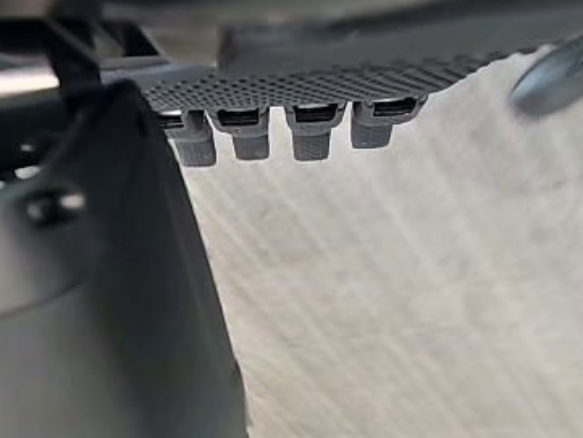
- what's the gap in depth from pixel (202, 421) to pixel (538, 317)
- It's 86.7 cm deeper.
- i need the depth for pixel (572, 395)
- Its depth is about 103.1 cm.
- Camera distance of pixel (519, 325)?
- Around 96.0 cm.
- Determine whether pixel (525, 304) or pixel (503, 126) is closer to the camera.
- The closer one is pixel (503, 126).
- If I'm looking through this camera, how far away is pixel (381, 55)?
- Close to 6.0 cm.
